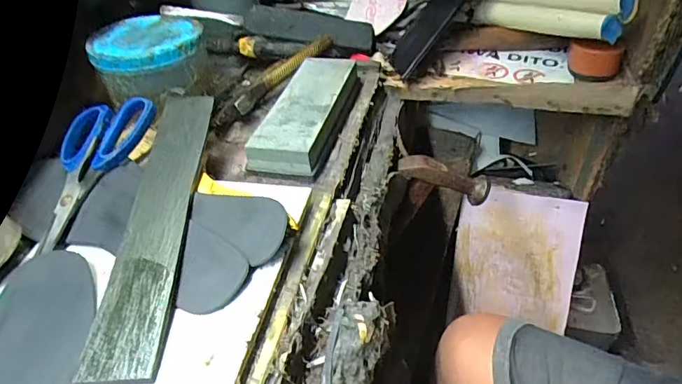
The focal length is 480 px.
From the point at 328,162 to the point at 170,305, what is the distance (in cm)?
19.5

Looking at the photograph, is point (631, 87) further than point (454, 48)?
No

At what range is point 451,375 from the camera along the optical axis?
53.0cm

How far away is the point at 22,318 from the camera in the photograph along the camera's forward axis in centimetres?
31.2

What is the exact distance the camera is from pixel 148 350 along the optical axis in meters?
0.28

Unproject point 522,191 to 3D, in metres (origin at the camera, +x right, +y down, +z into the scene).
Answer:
(0.265, -0.001, 0.702)

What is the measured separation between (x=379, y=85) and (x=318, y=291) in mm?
306

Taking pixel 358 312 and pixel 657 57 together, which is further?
pixel 657 57

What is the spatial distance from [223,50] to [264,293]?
35.7cm

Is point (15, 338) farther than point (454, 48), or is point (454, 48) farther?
point (454, 48)

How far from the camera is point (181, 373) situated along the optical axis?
0.919 ft

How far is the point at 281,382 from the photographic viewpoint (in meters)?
0.29

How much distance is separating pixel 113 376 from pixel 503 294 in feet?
2.00

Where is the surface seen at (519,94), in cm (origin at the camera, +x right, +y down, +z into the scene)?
(20.5, -11.1, 54.8)

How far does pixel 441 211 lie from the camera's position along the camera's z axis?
29.04 inches

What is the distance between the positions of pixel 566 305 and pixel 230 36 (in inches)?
23.84

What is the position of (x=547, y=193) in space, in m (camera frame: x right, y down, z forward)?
(0.299, 0.003, 0.693)

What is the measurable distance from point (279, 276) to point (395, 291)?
1.536 ft

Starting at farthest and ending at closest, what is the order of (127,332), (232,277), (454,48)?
(454,48), (232,277), (127,332)

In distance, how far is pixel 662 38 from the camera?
0.51m

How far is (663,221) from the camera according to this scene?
1367 millimetres

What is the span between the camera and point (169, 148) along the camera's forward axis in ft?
1.32

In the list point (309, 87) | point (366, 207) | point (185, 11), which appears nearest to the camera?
point (366, 207)
